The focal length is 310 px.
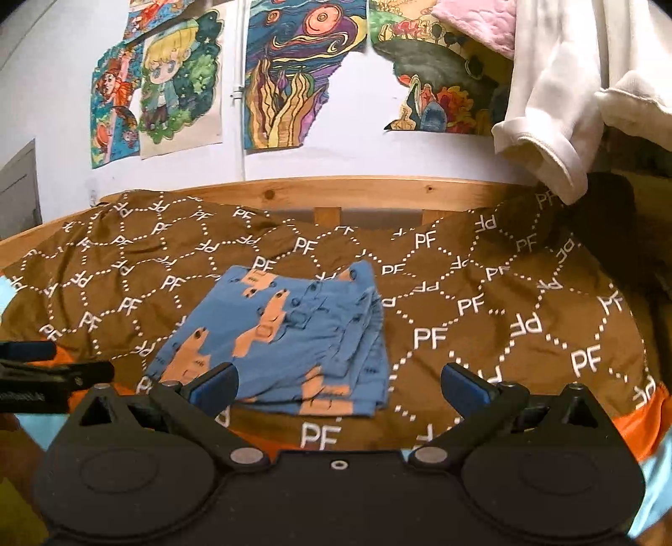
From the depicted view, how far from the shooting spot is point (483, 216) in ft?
1.32

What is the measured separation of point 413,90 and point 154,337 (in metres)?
0.59

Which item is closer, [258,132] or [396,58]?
[396,58]

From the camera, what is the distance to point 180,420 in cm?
6.5

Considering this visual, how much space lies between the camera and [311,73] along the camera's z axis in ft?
1.64

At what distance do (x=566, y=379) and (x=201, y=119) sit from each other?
765mm

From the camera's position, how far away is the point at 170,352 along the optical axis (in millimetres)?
269

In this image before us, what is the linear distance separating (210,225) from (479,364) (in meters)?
0.44

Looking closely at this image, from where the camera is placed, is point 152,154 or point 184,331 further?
point 152,154

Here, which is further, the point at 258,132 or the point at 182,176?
the point at 182,176

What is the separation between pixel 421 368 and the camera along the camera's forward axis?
0.27m

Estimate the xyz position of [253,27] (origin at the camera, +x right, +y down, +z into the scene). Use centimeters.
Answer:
(-18.3, -55.4, 47.1)

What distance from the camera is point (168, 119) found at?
57.9 centimetres

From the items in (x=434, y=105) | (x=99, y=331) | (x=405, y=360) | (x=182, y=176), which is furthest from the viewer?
(x=182, y=176)

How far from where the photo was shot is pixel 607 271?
0.26 metres

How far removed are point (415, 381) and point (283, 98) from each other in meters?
0.56

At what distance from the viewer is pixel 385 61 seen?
18.47 inches

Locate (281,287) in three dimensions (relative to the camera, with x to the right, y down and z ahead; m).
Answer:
(-0.064, -0.004, 0.341)

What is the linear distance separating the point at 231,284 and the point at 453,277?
0.27 meters

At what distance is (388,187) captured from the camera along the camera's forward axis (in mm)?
502

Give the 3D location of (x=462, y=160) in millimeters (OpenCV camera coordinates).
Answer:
(225, -240, 512)

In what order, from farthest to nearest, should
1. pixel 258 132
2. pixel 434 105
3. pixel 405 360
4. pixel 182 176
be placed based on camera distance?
pixel 182 176 → pixel 258 132 → pixel 434 105 → pixel 405 360

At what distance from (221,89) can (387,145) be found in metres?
0.38
